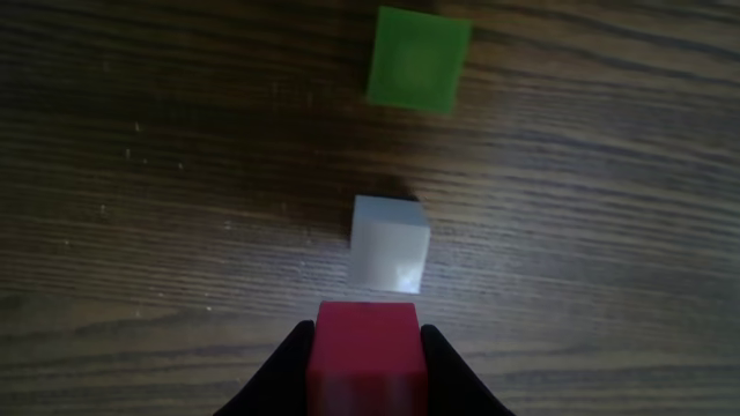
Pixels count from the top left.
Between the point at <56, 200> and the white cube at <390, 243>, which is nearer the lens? The white cube at <390, 243>
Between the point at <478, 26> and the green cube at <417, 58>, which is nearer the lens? The green cube at <417, 58>
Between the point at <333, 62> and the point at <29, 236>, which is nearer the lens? The point at <333, 62>
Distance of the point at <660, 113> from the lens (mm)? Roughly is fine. About 136 mm
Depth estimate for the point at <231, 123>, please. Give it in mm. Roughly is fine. About 139 mm
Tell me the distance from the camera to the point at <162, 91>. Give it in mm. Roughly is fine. About 135 mm
